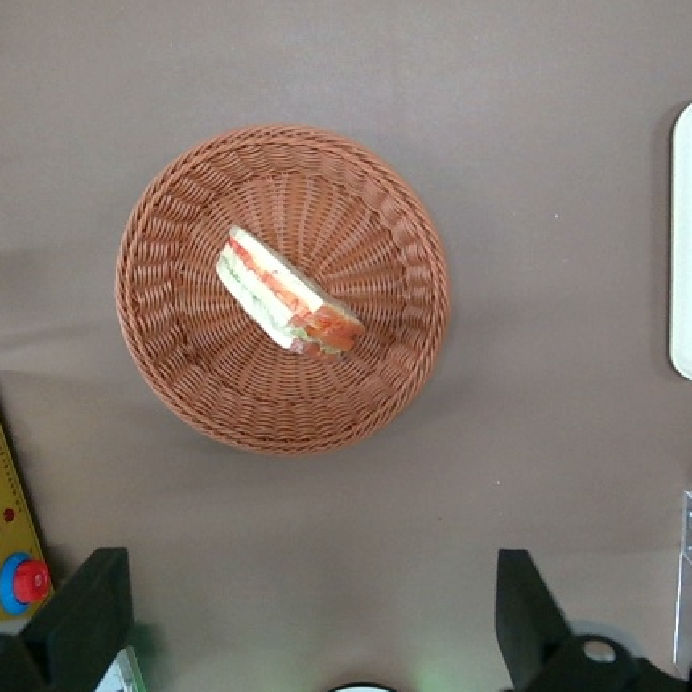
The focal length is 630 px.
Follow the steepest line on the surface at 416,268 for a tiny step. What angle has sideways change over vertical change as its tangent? 34°
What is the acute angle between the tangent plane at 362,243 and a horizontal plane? 1°
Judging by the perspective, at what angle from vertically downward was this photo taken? 14°
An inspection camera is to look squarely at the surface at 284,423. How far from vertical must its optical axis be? 57°
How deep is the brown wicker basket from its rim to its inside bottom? 0.045 m
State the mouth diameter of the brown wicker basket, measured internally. 0.273 m
